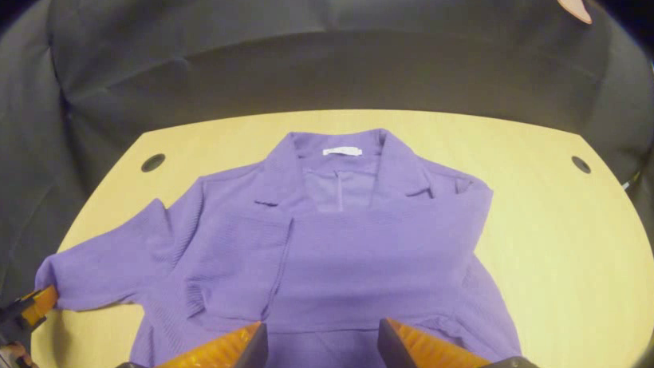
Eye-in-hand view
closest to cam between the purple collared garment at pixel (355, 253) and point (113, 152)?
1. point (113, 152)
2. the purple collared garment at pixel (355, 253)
2.
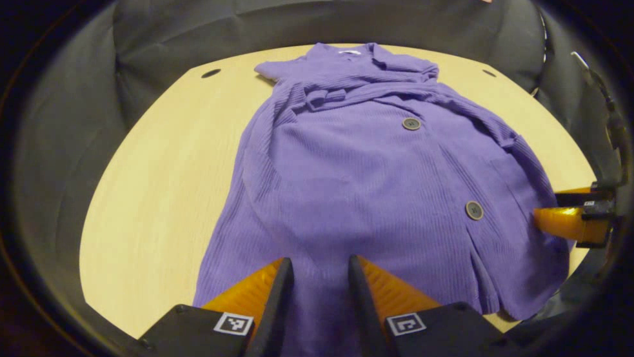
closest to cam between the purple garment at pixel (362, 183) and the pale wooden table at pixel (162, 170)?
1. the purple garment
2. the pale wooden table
1.
